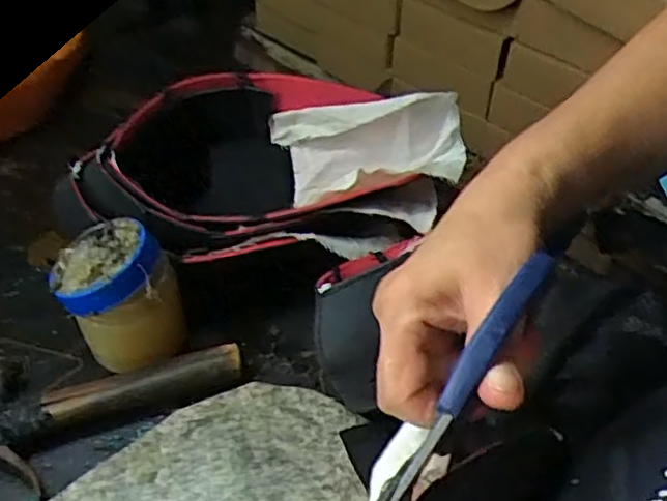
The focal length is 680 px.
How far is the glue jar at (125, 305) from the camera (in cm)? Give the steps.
Opposite edges: (87, 229), (169, 358)
Real size ~ 11.3 cm
Apparent size = sqrt((169 - 87)**2 + (358 - 229)**2) = 153 px
Depth = focal length * real size / apparent size = 680 * 11.3 / 153 = 50.2 cm
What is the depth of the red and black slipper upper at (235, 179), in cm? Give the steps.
Opposite edges: (69, 169), (465, 166)
Real size ~ 33.3 cm
Apparent size = sqrt((465 - 69)**2 + (169 - 166)**2) = 396 px
Depth = focal length * real size / apparent size = 680 * 33.3 / 396 = 57.2 cm
